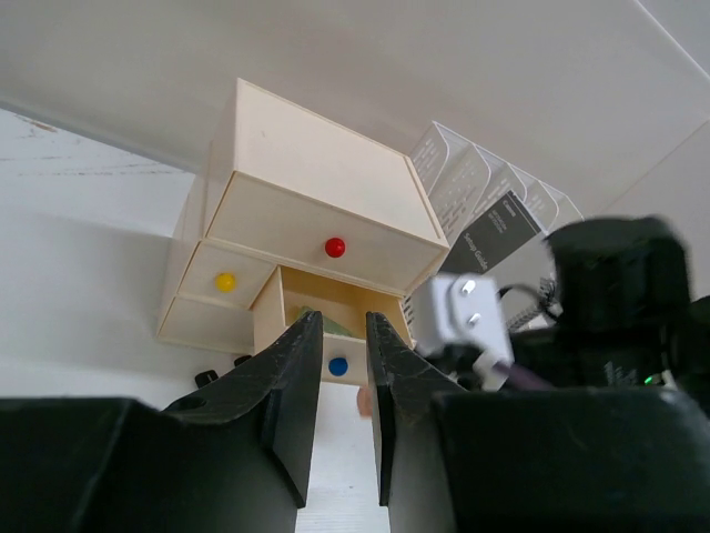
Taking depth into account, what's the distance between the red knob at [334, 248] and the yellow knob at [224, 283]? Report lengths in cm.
~11.1cm
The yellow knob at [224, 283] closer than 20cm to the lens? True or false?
false
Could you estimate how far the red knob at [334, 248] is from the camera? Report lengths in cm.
I'd say 40.4cm.
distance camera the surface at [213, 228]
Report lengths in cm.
37.1cm from the camera.
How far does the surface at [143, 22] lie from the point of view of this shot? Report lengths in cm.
Around 55.0cm.
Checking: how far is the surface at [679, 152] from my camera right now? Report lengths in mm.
870mm, roughly.
